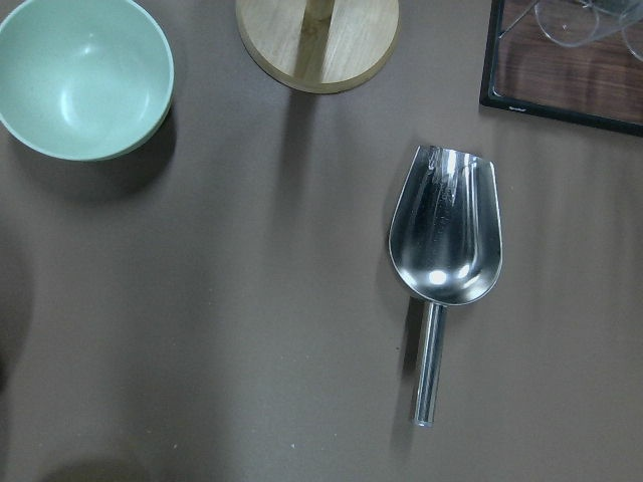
The Euclidean distance from the metal scoop at column 445, row 225 to the surface at column 60, row 52 measures 34.8 centimetres.
In this image, the depth of the surface at column 60, row 52 is roughly 37.6 centimetres.
The picture puts the metal scoop at column 445, row 225 at a depth of 40.0 centimetres.
Measured point to point, the surface at column 13, row 402 and the surface at column 384, row 457 are 30.8 centimetres apart.
The distance from the surface at column 324, row 362 to the surface at column 624, row 80 is 39.5 centimetres.
Looking through the camera, the surface at column 624, row 80 is about 45.0 centimetres away.
The distance from the camera to the surface at column 449, row 374 is 41.2 centimetres.
The surface at column 261, row 37 has a depth from the camera of 40.9 centimetres.
